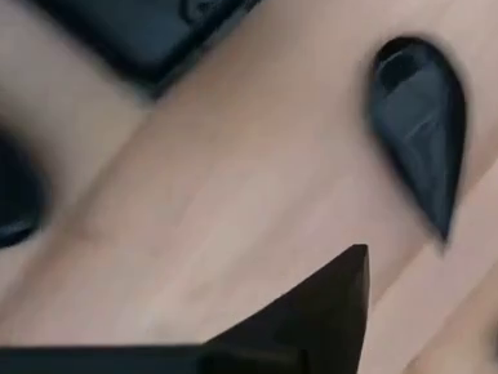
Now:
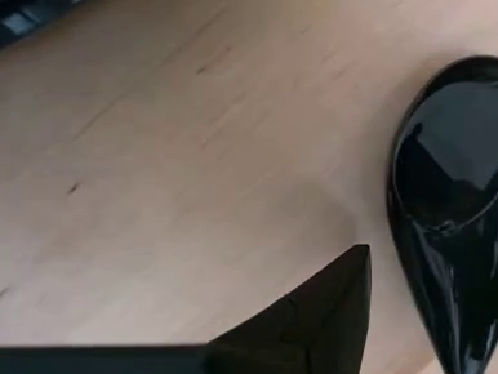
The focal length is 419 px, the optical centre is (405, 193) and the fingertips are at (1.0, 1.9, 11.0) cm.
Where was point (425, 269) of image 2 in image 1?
[398, 163]
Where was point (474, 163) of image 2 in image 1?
[412, 98]
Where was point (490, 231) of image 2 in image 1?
[434, 133]
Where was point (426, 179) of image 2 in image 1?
[388, 106]
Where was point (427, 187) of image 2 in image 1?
[391, 114]
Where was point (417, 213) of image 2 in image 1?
[388, 129]
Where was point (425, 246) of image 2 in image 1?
[396, 147]
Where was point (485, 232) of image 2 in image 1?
[429, 133]
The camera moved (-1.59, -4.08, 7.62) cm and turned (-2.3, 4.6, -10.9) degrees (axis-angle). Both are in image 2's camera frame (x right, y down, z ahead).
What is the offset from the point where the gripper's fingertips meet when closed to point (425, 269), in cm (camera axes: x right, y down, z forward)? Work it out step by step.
Match in image 1: (398, 163)
Lens distortion: small
With the camera's turn undone = (398, 163) rotated by (2.3, -4.6, 10.9) degrees = (372, 142)
Parallax in y = 142 - 269 = -127 px
Pixels from centre = 142 - 193 = -51 px
Depth = (focal length * move down - pixels from centre * move ahead) / parallax = (419 * (-4.08) - (-51) * 7.62) / (-127) = (-1709.52 - (-388.62)) / (-127) = -1320.9 / (-127) = 10.4 cm
Right of the camera = (x - centre x) * depth / focal length = (425 - 405) * 10.4 / 419 = 0.5 cm
Down from the camera = (y - centre y) * depth / focal length = (269 - 193) * 10.4 / 419 = 1.9 cm
Offset = (right, down, depth) - fingertips = (0.5, 1.9, 10.4) - (1.0, 1.9, 11.0) = (-0.5, 0.0, -0.6) cm
Would closing now pinch that exact spot? yes
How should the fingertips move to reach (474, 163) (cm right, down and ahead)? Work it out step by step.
Match in image 1: (412, 98)
Lens distortion: small
With the camera's turn undone = (412, 98) rotated by (2.3, -4.6, 10.9) degrees = (398, 80)
Parallax in y = 80 - 163 = -83 px
Pixels from centre = 80 - 193 = -113 px
Depth = (focal length * move down - pixels from centre * move ahead) / parallax = (419 * (-4.08) - (-113) * 7.62) / (-83) = (-1709.52 - (-861.06)) / (-83) = -848.46 / (-83) = 10.2 cm
Right of the camera = (x - centre x) * depth / focal length = (474 - 405) * 10.2 / 419 = 1.7 cm
Down from the camera = (y - centre y) * depth / focal length = (163 - 193) * 10.2 / 419 = -0.7 cm
Offset = (right, down, depth) - fingertips = (1.7, -0.7, 10.2) - (1.0, 1.9, 11.0) = (0.7, -2.6, -0.8) cm
Would closing now pinch that exact spot? no
